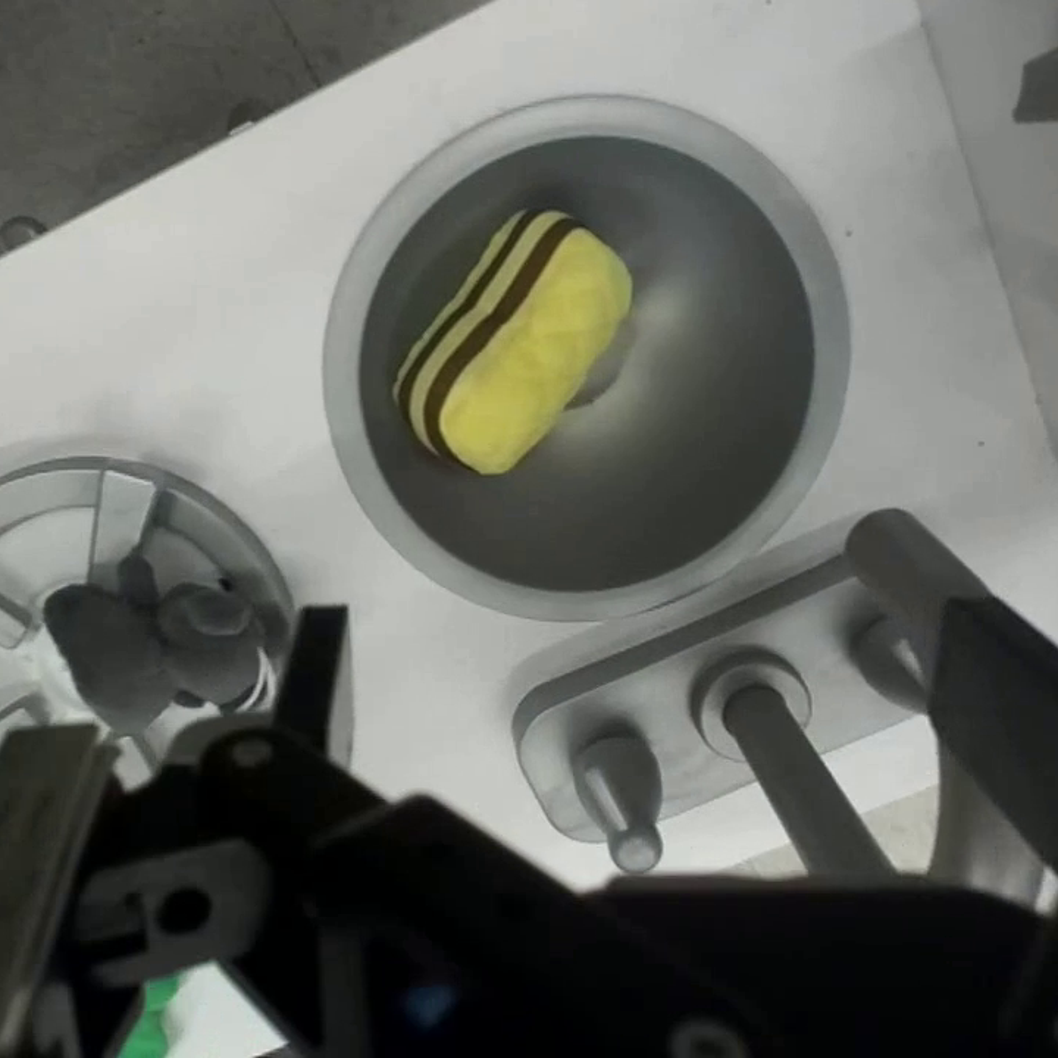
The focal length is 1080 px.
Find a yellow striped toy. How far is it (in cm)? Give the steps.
Position in the image: (529, 347)
Endpoints: (433, 453), (594, 233)
Apparent span = √((594 - 433)² + (453 - 233)²) = 273 px
True span ≈ 8.7 cm
Distance = focal length · true span / apparent span = 1080 · 8.7 / 273 = 34.4 cm
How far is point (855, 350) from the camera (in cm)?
35.9
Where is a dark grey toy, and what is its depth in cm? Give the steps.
Position in the image: (147, 653)
Endpoints: (75, 686), (245, 601)
Apparent span = √((245 - 75)² + (686 - 601)²) = 190 px
True span ≈ 5.6 cm
Distance = focal length · true span / apparent span = 1080 · 5.6 / 190 = 31.8 cm
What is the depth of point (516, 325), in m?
0.346
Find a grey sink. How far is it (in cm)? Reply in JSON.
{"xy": [814, 347], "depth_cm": 35.1}
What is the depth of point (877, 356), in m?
0.360
